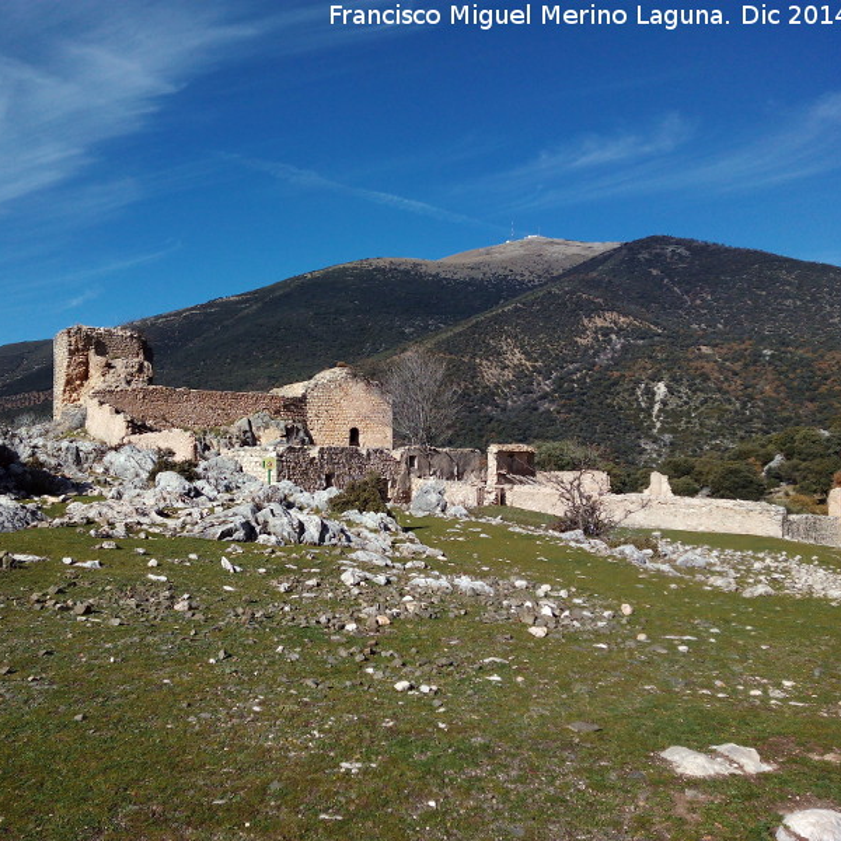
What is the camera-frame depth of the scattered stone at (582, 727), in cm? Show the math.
Edges: (567, 727), (601, 727)
Actual size across the line of sight: about 24.7 cm
Size in the image = 601 - 567 = 34 px
Focal length: about 770 px
Depth = focal length * actual size / size in the image = 770 * 24.7 / 34 = 559.4 cm
